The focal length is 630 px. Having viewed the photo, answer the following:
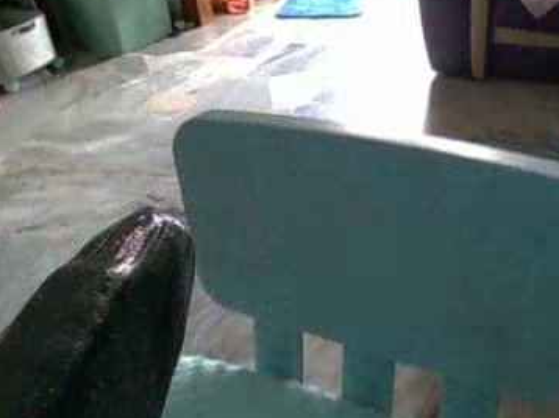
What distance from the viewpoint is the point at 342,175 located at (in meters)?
0.492

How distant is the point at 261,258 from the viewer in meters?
0.570

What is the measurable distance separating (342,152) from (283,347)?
0.217 metres

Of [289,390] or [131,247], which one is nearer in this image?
[131,247]

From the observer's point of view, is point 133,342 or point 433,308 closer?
point 133,342

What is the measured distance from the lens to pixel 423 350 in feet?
1.702

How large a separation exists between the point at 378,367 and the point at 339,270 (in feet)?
0.318

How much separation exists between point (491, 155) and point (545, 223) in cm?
6.1

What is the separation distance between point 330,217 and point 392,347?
0.413ft

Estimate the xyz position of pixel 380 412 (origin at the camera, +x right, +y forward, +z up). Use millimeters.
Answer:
(90, 560, -180)

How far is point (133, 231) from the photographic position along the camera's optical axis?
0.294 feet

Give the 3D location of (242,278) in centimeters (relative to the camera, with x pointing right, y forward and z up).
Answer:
(-3.3, 59.3, -6.4)

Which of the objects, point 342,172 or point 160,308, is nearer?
point 160,308

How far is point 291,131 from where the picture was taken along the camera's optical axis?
50.1 cm

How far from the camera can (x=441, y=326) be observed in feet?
1.641

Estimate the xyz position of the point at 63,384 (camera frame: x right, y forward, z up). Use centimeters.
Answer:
(-2.1, 6.4, -1.7)

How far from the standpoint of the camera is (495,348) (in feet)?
1.579

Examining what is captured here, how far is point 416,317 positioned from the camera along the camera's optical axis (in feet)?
1.671

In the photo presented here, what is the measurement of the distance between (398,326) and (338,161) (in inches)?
5.86

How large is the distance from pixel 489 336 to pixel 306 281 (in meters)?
0.161

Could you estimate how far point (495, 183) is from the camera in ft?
1.412
